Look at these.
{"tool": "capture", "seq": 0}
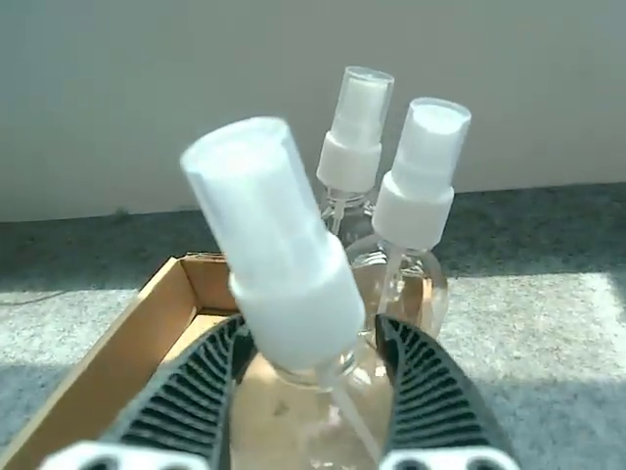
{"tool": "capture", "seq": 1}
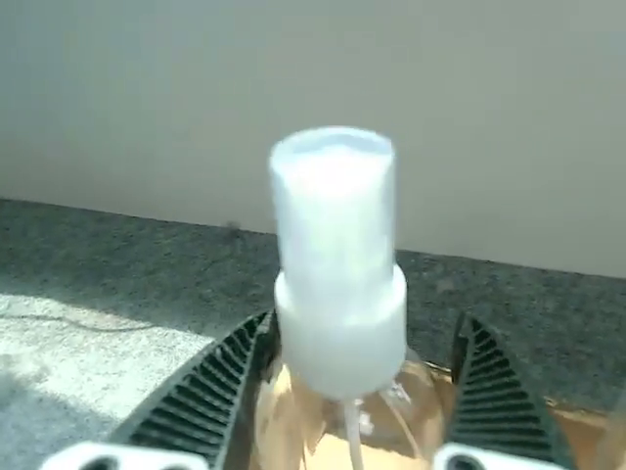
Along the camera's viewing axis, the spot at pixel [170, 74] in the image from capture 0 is 33.0 cm out.
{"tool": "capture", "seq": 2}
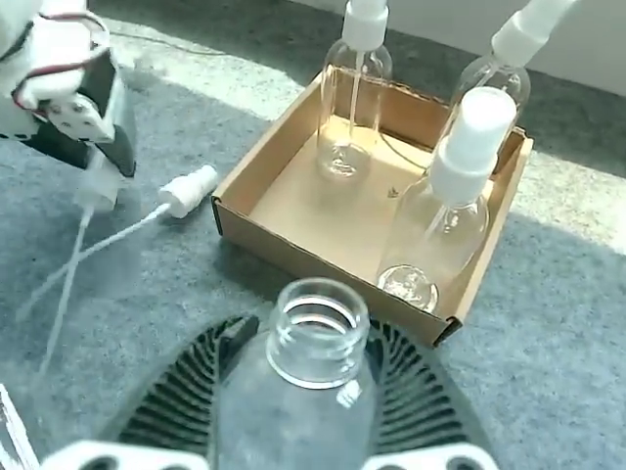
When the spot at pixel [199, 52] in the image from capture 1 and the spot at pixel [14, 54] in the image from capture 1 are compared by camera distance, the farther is the spot at pixel [14, 54] in the image from capture 1.
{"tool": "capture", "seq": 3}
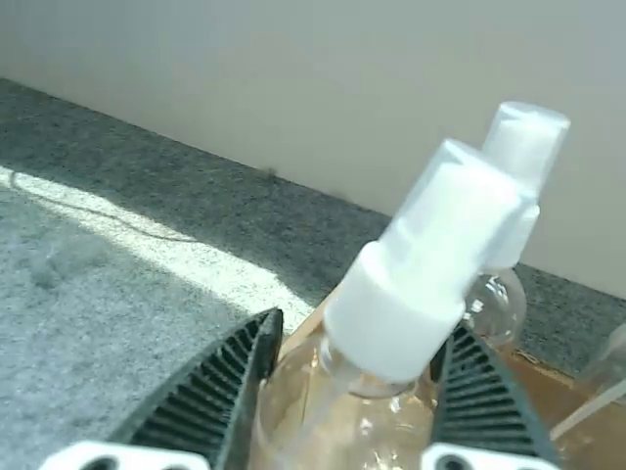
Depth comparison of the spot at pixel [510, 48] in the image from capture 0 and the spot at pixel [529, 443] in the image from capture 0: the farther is the spot at pixel [510, 48] in the image from capture 0.
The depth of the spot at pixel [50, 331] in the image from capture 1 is 24.9 cm.
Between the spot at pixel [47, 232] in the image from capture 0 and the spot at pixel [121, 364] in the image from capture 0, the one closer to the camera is the spot at pixel [121, 364] in the image from capture 0.
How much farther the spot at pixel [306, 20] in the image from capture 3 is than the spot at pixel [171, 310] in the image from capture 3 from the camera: 5.9 cm.
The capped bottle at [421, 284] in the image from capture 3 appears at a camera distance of 8.6 cm.
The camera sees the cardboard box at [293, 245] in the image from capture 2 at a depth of 24.0 cm.
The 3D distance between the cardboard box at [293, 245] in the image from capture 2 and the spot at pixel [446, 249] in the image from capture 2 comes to 8.3 cm.
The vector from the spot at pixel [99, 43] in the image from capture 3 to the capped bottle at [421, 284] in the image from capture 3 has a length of 39.5 cm.
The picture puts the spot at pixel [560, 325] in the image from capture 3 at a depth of 26.0 cm.
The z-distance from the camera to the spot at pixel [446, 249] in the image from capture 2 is 19.7 cm.
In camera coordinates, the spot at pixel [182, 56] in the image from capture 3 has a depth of 34.5 cm.
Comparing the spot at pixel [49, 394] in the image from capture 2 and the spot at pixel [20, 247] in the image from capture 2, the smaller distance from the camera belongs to the spot at pixel [49, 394] in the image from capture 2.
